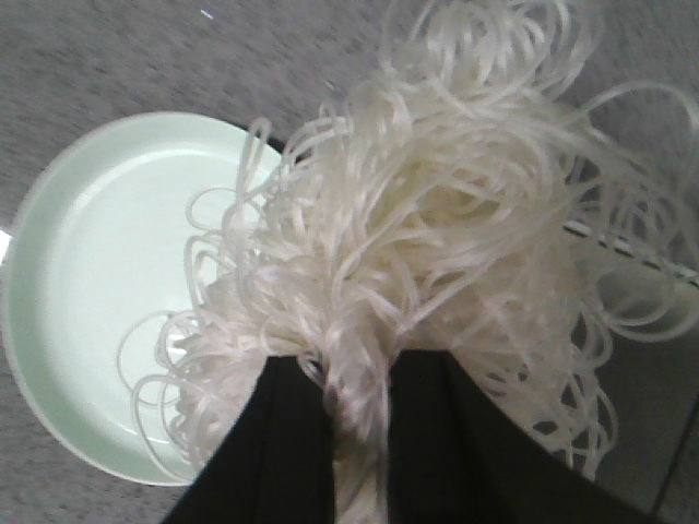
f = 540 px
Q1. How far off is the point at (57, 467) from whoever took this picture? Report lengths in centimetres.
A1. 28.4 cm

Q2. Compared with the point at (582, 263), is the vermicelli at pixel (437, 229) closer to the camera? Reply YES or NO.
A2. YES

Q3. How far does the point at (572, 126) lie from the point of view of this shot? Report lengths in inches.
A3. 10.3 in

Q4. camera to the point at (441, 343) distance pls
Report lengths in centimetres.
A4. 11.8 cm

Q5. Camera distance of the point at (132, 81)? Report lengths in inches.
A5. 12.0 in

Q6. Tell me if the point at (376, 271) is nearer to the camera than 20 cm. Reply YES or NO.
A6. YES

